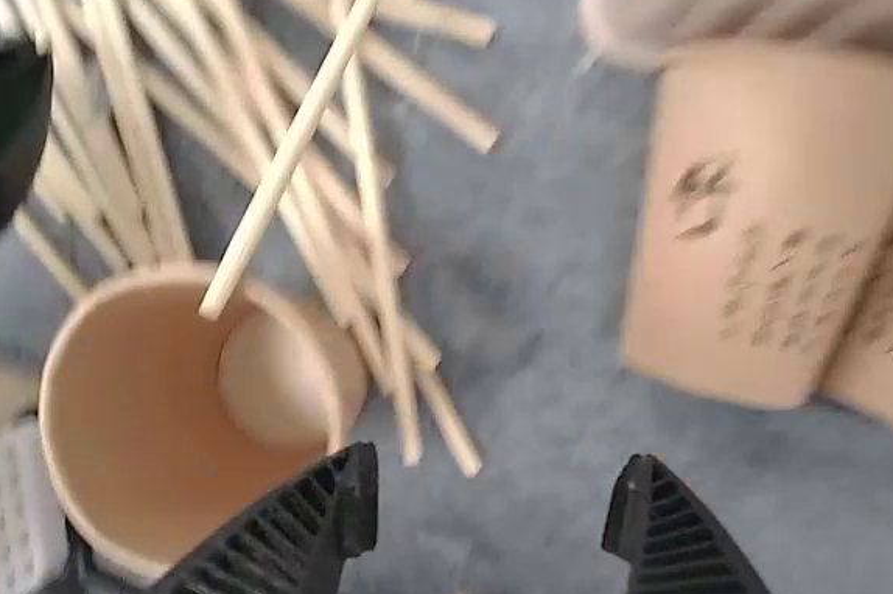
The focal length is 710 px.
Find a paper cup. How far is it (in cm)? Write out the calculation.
Location: (781, 157)
Edges: (743, 404), (799, 47)
Apparent size = sqrt((799 - 743)**2 + (404 - 47)**2) = 361 px
Actual size ~ 8.6 cm
Depth = focal length * actual size / apparent size = 710 * 8.6 / 361 = 16.9 cm
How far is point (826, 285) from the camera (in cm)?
17.2
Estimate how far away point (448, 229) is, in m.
0.24
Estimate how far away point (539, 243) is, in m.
0.24
